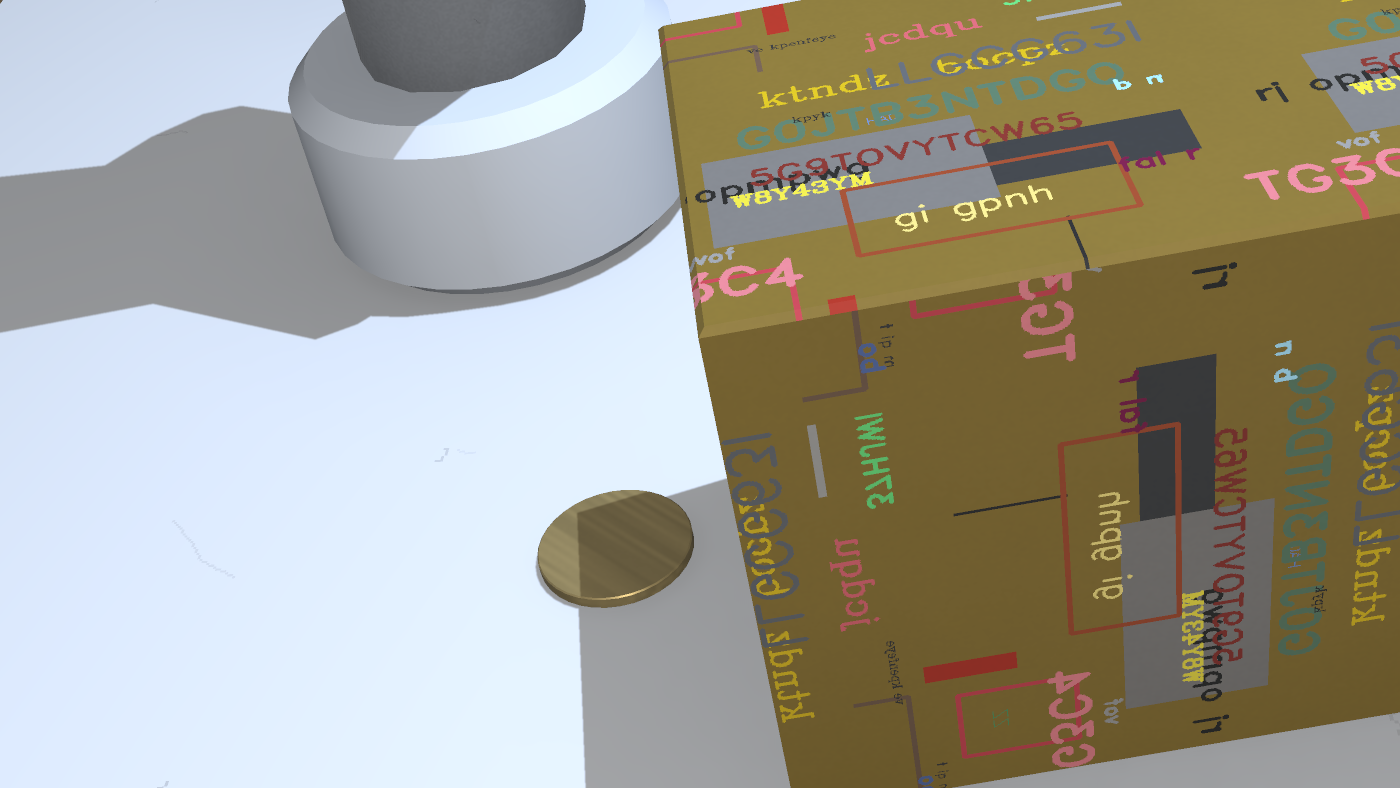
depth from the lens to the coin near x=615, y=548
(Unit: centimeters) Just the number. 27.6
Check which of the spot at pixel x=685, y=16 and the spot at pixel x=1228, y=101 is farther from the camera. spot at pixel x=685, y=16
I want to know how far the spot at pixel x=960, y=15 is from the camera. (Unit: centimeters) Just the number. 22.9
